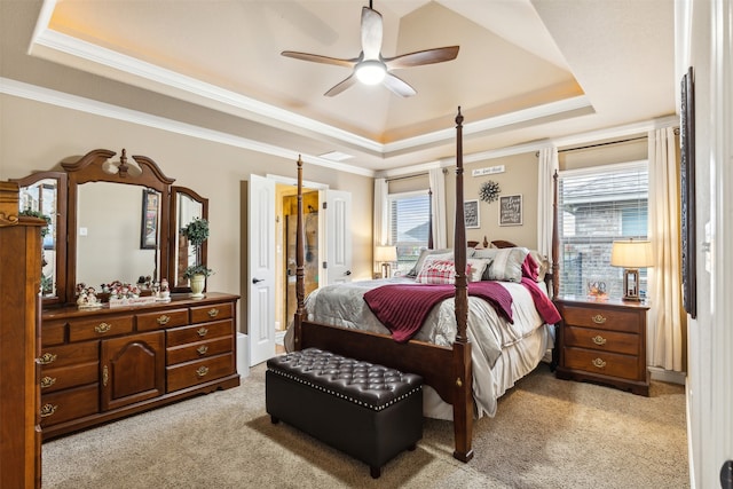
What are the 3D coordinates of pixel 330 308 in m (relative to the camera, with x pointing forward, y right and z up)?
(3.20, -0.31, -0.55)

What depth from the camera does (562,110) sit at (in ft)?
12.0

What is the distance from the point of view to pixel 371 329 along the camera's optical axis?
113 inches

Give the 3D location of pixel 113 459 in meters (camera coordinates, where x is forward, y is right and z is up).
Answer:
(2.26, -1.53, -1.31)

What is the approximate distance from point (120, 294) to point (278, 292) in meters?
2.72

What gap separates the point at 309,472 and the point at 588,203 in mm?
3781

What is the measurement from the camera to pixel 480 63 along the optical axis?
12.4 ft

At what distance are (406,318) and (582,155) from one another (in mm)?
2967

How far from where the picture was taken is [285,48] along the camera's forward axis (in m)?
3.42

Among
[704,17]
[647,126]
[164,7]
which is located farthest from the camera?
[647,126]

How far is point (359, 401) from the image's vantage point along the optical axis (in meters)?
2.09

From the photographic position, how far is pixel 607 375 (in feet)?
10.9

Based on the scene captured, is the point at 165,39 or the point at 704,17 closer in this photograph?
the point at 704,17

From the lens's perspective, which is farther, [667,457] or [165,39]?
[165,39]

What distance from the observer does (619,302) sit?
3.39m

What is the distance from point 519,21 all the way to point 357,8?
4.43 feet

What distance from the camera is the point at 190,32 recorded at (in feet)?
9.64

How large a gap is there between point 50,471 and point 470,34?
4.58 meters

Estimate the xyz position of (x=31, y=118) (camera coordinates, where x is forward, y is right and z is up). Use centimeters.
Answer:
(290, -261, 98)

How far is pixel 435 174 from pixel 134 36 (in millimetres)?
3683

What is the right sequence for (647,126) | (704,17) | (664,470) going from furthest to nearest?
(647,126) > (664,470) > (704,17)

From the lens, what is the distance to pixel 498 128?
4133mm

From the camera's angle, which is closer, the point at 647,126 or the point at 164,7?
the point at 164,7
